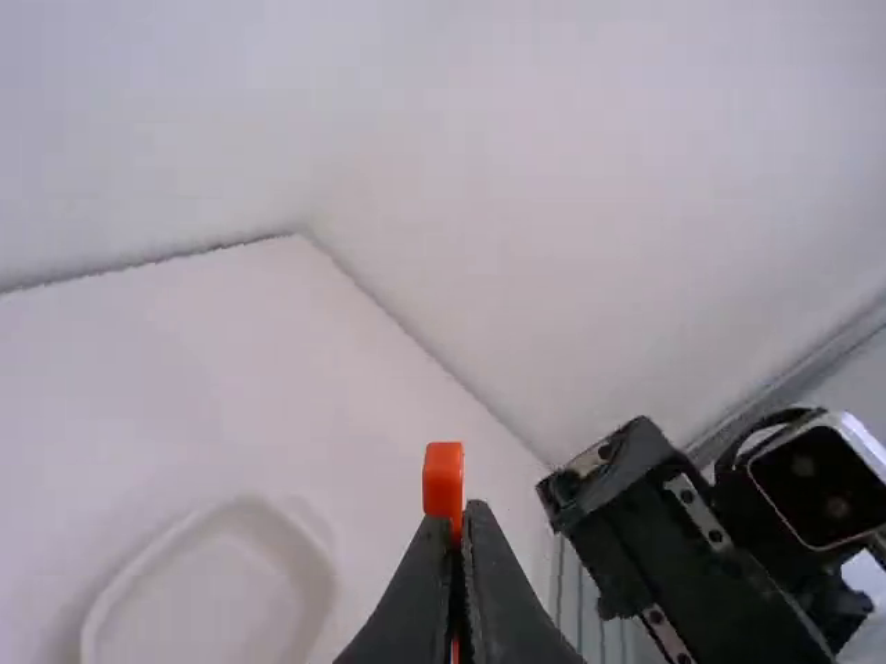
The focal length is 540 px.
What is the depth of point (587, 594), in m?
0.74
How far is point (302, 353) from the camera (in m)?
0.75
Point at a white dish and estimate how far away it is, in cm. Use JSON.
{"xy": [236, 587], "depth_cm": 44.2}
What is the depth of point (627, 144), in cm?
83.8
